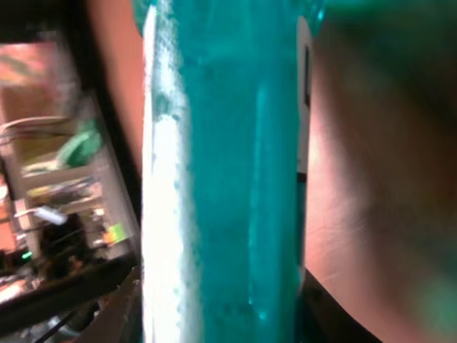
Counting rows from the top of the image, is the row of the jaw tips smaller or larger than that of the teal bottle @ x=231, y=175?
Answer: larger
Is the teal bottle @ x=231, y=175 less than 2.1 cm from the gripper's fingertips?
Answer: no
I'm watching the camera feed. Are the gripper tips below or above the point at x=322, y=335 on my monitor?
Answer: above
